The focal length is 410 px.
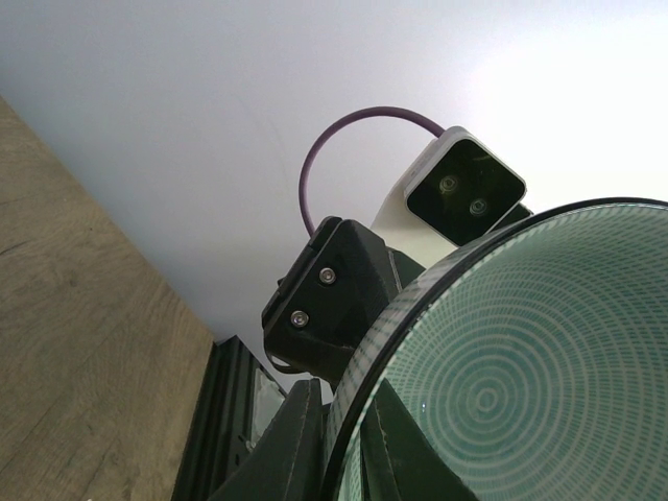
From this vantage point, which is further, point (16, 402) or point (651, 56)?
point (651, 56)

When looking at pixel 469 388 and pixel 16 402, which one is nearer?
pixel 469 388

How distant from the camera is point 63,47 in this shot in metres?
0.529

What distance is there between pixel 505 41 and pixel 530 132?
14.0 centimetres

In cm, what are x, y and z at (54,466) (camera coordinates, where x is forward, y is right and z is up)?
(28.5, -20.0, -14.9)

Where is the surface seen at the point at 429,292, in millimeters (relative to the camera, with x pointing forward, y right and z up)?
(76, 17, -7)

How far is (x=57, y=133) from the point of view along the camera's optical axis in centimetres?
55.8

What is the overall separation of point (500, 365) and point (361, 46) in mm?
558

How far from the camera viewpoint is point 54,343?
0.347 metres

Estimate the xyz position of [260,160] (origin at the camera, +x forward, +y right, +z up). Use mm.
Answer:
(611, -117, 140)

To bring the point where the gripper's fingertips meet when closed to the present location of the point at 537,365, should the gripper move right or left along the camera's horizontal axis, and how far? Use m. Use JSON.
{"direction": "right", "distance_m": 0.059}

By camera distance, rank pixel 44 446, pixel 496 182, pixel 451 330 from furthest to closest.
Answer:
pixel 44 446, pixel 496 182, pixel 451 330

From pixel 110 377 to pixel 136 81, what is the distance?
0.396 metres

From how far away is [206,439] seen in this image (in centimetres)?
45.7

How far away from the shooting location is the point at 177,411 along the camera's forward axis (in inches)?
17.45

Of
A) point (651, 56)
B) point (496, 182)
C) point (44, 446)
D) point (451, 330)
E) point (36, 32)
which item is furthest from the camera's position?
point (651, 56)

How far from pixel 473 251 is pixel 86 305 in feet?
1.433

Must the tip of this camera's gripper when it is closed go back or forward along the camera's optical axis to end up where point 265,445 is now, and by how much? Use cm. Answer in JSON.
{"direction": "back", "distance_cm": 3.2}

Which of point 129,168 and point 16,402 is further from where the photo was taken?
point 129,168

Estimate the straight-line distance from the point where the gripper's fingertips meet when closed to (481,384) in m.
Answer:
0.052

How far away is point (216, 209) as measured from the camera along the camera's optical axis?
2.049 ft

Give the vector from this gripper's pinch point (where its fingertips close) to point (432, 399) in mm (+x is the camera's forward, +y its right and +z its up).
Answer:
(25, 27, -8)

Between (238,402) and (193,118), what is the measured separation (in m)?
0.404

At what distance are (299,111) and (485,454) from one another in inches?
21.80

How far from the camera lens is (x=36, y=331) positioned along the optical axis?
337mm

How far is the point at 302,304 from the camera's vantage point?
171mm

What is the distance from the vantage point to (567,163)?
66.2cm
